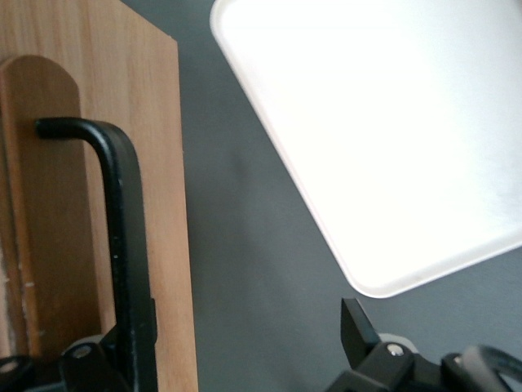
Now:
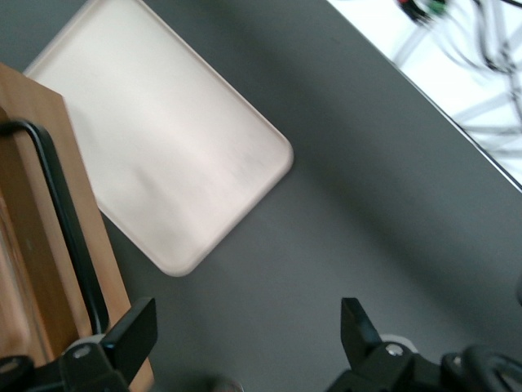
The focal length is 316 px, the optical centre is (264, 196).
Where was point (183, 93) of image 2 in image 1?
[471, 49]
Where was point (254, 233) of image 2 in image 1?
[496, 278]
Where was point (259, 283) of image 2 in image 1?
[474, 343]
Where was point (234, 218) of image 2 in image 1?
[475, 250]
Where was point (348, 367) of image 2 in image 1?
on the gripper
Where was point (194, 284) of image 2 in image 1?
[382, 311]
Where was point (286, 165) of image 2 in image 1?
out of view
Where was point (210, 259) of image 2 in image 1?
[416, 288]
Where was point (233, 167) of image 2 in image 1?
[504, 181]
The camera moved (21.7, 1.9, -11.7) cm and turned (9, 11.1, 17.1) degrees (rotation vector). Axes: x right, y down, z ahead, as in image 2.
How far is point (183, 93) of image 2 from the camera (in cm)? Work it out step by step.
Same point in image 1: (471, 49)
Lens distortion: small
Without the rotation = (471, 49) rotated by (-9, -11.1, -17.1) degrees = (347, 77)
Parallax in x = 347 - 183 = 164 px
Pixels from centre = 347 - 264 = 83 px
Depth = (focal length * move right - pixels from centre * move ahead) / parallax = (316 * 21.7 - 83 * (-11.7)) / 164 = (6857.2 - (-971.1)) / 164 = 7828.3 / 164 = 47.7 cm
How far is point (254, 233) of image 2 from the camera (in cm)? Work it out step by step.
Same point in image 1: (496, 278)
Lens distortion: small
Without the rotation = (496, 278) rotated by (-9, -11.1, -17.1) degrees = (438, 261)
Parallax in x = 438 - 254 = 184 px
Pixels from centre = 438 - 264 = 174 px
Depth = (focal length * move right - pixels from centre * move ahead) / parallax = (316 * 21.7 - 174 * (-11.7)) / 184 = (6857.2 - (-2035.8)) / 184 = 8893 / 184 = 48.3 cm
